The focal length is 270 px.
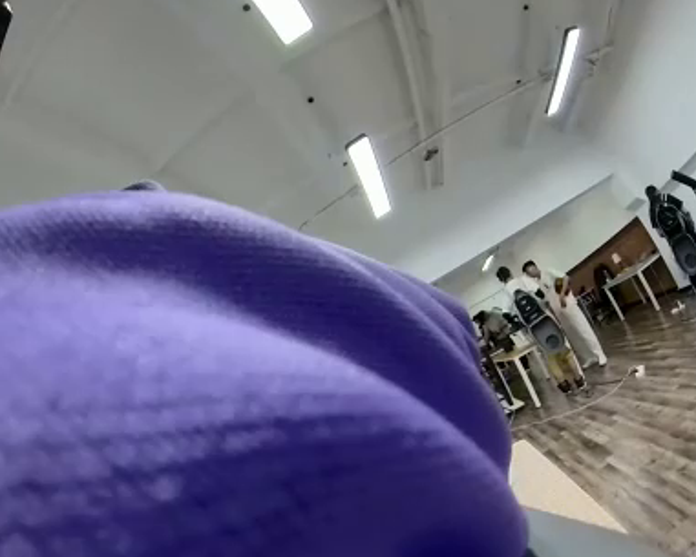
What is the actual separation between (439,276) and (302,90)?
288.1 centimetres

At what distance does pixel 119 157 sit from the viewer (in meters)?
1.924

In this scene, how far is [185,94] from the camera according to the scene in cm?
191.4

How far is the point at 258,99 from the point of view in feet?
7.520

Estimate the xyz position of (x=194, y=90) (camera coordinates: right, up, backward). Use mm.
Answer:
(-1161, 1639, -1936)

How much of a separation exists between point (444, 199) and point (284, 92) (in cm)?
279.0

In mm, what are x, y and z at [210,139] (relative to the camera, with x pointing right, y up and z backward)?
(-1227, 1387, -2378)

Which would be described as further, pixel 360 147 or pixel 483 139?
pixel 483 139

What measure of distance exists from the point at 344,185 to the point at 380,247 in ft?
3.620

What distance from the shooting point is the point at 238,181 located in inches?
116.04

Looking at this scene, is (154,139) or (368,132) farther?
(368,132)

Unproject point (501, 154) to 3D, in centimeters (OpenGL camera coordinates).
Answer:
(238.2, 195.2, -414.6)

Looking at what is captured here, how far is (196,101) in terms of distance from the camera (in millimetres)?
2021

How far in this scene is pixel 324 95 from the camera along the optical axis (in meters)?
2.575

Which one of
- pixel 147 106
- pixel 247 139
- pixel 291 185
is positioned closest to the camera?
pixel 147 106

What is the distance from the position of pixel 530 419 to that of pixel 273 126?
4.084 m

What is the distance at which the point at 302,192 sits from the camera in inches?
141.84

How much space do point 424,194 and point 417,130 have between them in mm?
1129

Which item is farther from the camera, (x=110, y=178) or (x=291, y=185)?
(x=291, y=185)

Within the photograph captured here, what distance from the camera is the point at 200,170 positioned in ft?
8.431

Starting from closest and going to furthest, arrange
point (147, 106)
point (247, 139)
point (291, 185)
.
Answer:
point (147, 106), point (247, 139), point (291, 185)

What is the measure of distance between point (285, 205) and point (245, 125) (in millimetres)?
1296

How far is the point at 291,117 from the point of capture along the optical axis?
2.614 meters
